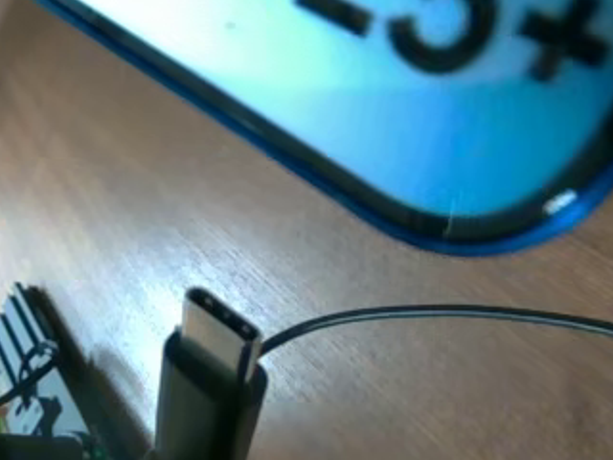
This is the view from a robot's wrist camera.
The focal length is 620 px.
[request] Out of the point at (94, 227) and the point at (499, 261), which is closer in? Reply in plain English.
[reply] The point at (499, 261), it seems.
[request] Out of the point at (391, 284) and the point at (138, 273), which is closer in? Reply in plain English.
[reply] The point at (391, 284), it seems.
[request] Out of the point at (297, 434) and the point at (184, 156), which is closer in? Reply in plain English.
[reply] The point at (297, 434), it seems.
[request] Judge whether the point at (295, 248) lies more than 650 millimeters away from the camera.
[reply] No.
